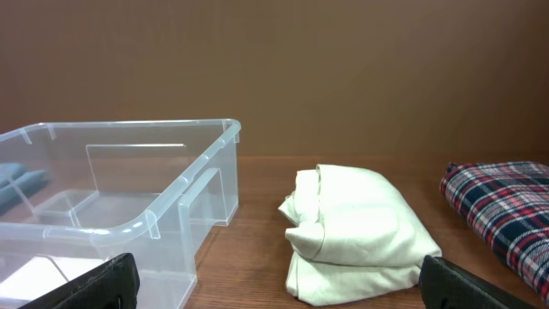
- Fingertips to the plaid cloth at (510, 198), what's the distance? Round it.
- ~0.34 meters
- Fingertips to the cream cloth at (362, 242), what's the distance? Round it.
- ~0.20 meters
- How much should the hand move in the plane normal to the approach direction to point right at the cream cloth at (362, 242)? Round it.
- right 0.07 meters / down 0.11 meters
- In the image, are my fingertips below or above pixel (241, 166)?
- below
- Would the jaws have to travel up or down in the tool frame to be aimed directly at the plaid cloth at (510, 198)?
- down
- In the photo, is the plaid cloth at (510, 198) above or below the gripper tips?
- above
